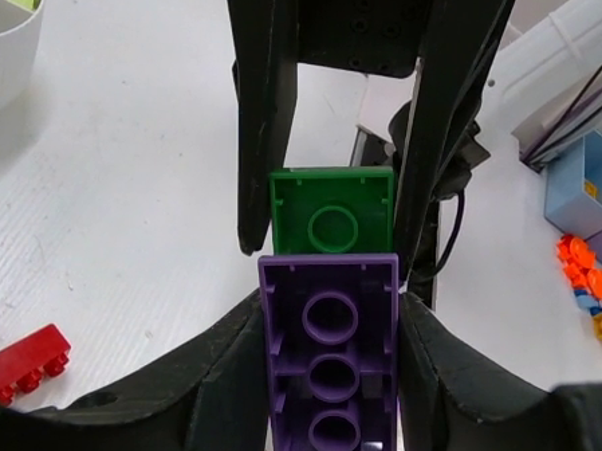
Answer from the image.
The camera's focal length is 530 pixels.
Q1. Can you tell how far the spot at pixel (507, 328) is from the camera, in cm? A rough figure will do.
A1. The spot at pixel (507, 328) is at a depth of 57 centimetres.

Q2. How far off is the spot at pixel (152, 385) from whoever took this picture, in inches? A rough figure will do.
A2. The spot at pixel (152, 385) is at a depth of 3 inches.

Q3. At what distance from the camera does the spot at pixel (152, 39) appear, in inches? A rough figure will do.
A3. The distance between the lens and the spot at pixel (152, 39) is 21 inches.

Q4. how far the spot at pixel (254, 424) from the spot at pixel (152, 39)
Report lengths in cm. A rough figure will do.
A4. The straight-line distance between the spot at pixel (254, 424) and the spot at pixel (152, 39) is 51 centimetres.

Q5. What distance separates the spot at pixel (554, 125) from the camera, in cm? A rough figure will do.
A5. From the viewpoint of this photo, the spot at pixel (554, 125) is 76 centimetres away.

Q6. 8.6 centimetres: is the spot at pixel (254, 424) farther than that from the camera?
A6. yes

